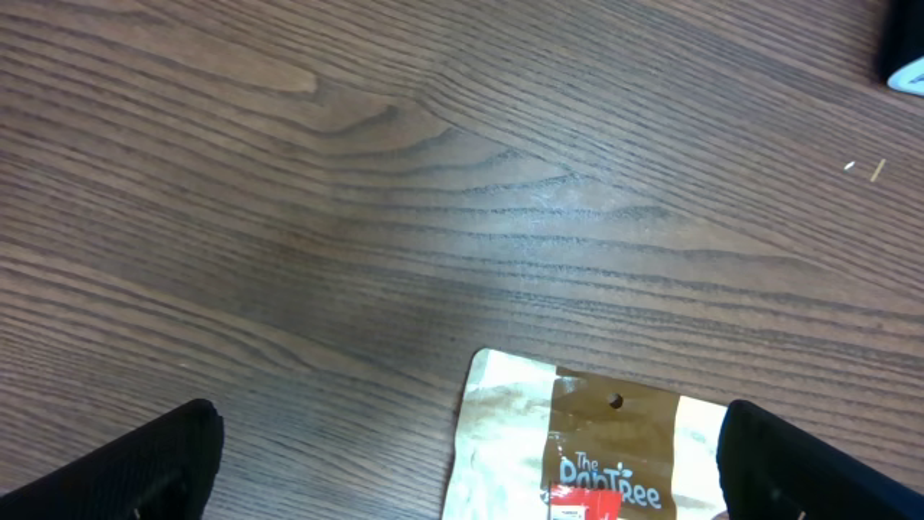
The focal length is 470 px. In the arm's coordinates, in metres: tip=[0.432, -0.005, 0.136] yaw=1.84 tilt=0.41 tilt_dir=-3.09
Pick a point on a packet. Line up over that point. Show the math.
Packet: at (563, 426)
Spot straight below the gripper: (436, 310)
Gap right in the image ≈ 0.067 m
Gap up in the image ≈ -0.062 m
Image right, in the arm's axes = (cos(yaw), sin(yaw)) = (cos(1.84), sin(1.84)) = (-0.266, 0.964)
Image up, in the arm's axes = (-sin(yaw), cos(yaw)) = (-0.964, -0.266)
Move = gap right × image right + gap up × image up = 0.067 × (-0.266, 0.964) + (-0.062) × (-0.964, -0.266) = (0.042, 0.081) m
Goal = tip + move = (0.432, -0.005) + (0.042, 0.081) = (0.474, 0.076) m
Length of the move = √(0.042² + 0.081²) = 0.091 m
Already lined up (within 0.02 m)? 0.091 ≥ 0.02, so no
